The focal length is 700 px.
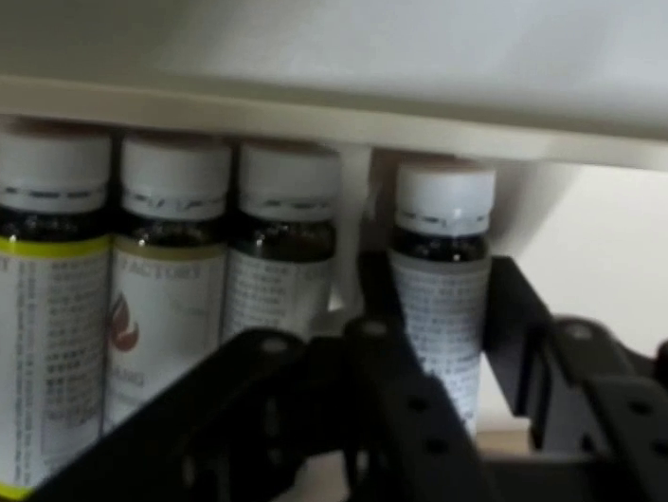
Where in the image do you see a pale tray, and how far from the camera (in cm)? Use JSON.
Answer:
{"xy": [604, 151], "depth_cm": 15.4}

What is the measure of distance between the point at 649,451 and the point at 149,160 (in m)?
0.095

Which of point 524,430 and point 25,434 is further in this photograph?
point 524,430

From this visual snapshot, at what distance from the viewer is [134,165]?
0.132 metres

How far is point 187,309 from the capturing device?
0.456 feet

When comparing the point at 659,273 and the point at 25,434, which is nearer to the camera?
the point at 25,434

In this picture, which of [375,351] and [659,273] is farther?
[659,273]

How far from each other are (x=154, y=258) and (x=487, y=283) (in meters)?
0.073

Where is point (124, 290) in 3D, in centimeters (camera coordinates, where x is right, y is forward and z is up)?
(-4.2, 13.7, -0.8)

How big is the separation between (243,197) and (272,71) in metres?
0.030

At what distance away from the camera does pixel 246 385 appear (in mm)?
109

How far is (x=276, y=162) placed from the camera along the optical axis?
0.453ft

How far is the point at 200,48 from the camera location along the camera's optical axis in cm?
14.6

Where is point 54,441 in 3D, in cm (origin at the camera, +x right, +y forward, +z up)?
(-5.7, 14.1, -3.8)

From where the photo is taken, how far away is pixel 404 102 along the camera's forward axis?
0.533ft

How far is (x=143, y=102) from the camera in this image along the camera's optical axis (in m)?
0.125

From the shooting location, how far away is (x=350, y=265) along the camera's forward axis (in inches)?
6.57
